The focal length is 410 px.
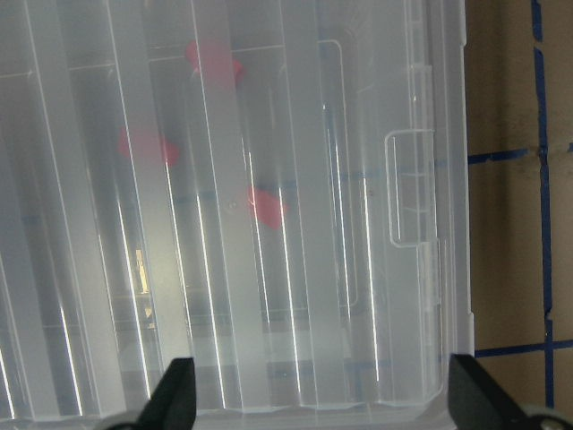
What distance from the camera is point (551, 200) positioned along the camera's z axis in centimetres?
47.7

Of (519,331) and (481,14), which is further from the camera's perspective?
(519,331)

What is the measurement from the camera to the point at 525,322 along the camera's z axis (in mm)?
502

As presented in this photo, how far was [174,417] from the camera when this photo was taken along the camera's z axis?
0.392 feet

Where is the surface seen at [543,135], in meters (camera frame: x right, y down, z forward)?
(0.284, -0.086, 0.466)

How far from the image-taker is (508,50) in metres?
0.453

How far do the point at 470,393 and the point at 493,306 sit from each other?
423 millimetres

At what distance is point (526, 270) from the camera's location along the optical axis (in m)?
0.492

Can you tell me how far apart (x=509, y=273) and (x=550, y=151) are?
148mm

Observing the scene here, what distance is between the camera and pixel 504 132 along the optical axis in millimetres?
467

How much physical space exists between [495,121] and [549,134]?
0.206ft

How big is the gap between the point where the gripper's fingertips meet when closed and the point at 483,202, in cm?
39.1

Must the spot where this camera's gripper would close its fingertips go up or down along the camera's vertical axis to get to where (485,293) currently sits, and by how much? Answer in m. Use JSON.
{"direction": "down", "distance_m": 0.038}

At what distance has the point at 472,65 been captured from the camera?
457 millimetres

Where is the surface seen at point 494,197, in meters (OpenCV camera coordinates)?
(0.235, -0.017, 0.479)

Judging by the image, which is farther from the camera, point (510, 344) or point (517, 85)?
point (510, 344)

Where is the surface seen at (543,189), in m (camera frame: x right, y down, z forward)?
(0.289, -0.026, 0.476)

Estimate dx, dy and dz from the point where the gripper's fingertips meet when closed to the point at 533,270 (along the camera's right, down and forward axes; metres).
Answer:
(0.276, 0.010, 0.332)

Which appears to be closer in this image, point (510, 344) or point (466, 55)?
point (466, 55)

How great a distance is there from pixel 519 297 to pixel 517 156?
0.170 meters

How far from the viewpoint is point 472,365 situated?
13.4cm

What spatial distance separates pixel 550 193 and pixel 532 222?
38 millimetres

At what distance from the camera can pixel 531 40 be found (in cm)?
45.1

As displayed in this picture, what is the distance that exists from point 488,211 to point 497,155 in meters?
0.065
